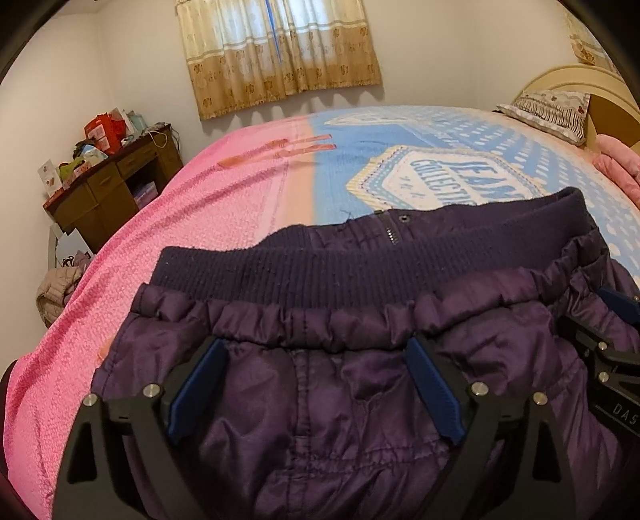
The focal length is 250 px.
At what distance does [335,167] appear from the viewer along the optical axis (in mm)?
391

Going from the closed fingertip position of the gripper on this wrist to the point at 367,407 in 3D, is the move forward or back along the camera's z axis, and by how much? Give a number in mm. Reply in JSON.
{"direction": "back", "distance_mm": 33}

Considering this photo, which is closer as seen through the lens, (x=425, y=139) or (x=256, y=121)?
(x=425, y=139)

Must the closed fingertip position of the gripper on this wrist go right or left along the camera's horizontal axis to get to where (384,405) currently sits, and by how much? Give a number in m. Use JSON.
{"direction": "right", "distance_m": 0.033}

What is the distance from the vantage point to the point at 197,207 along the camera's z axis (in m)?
0.35

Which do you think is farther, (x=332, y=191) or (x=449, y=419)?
(x=332, y=191)

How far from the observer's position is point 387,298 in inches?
4.99

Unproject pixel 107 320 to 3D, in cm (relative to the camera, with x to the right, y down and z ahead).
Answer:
(-23.6, 5.5, 20.4)

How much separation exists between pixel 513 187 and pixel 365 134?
1.279ft

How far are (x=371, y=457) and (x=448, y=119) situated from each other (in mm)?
946

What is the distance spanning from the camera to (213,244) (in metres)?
0.27

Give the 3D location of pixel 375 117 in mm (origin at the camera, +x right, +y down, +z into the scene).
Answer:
(216, -534, 702)

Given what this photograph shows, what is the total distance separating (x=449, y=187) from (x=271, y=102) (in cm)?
178.5

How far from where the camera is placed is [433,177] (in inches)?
12.48

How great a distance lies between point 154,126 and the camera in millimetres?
1401

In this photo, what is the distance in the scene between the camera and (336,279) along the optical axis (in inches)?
5.35

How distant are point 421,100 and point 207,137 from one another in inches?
70.20

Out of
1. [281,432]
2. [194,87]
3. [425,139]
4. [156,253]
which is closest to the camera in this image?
[281,432]

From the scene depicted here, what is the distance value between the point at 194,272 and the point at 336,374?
0.10m

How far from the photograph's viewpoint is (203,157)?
2.119 feet

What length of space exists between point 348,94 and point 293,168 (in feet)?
5.26

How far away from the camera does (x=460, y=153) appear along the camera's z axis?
380 mm

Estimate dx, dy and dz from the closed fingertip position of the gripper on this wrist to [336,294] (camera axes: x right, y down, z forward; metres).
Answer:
(0.013, -0.023, 0.001)

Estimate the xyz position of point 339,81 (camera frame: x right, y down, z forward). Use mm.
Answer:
(196, -1388, 1368)

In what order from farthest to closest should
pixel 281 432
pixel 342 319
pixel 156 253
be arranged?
pixel 156 253 > pixel 342 319 > pixel 281 432

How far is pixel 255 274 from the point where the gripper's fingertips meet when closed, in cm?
4.8

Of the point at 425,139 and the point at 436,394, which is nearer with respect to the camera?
the point at 436,394
